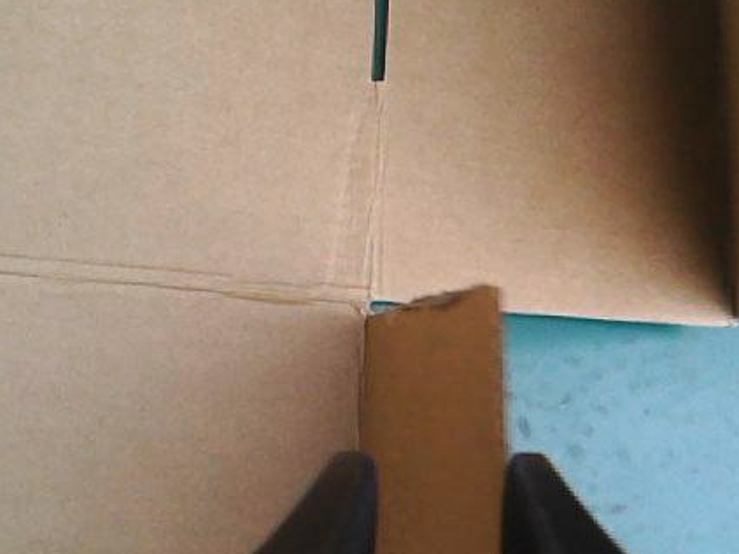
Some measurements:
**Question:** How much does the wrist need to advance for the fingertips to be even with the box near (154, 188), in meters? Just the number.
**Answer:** 0.101

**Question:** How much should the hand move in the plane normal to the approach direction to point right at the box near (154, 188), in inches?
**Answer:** left 2.7 and up 0.8

